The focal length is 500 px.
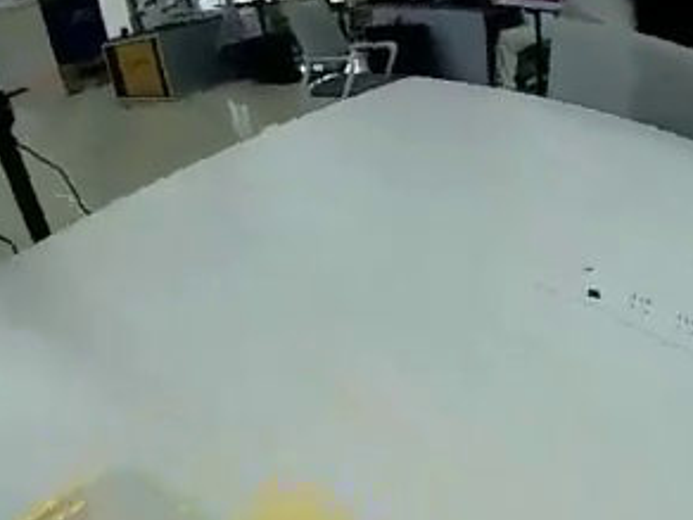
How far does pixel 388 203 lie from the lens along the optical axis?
0.494 m

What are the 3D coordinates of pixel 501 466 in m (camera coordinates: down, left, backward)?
(0.100, -0.085, -0.232)

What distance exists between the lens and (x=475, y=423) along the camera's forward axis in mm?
257

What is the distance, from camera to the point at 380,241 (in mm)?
428

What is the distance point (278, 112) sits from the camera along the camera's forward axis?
133.39 inches

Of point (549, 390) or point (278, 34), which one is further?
point (278, 34)

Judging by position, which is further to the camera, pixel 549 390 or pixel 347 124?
pixel 347 124

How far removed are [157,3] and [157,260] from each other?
4962mm

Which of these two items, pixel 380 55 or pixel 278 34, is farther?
pixel 278 34

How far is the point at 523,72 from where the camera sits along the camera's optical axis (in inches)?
139.25

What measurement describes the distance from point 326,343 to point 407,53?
4006mm

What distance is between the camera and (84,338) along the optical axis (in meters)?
0.326

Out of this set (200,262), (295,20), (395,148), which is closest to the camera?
(200,262)

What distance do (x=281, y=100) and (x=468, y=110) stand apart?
10.291ft

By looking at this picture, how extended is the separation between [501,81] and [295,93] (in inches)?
65.32

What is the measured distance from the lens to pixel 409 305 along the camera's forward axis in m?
0.349

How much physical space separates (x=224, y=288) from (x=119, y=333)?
0.087 meters

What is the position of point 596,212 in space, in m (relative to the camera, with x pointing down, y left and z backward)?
(-0.054, -0.264, -0.474)

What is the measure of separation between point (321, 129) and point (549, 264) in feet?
1.430

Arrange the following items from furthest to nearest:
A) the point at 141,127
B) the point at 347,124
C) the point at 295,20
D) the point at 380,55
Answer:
the point at 141,127
the point at 380,55
the point at 295,20
the point at 347,124

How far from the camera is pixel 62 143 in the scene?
134.65 inches

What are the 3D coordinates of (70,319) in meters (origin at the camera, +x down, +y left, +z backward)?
(0.045, 0.215, -0.347)

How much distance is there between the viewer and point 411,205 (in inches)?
19.14
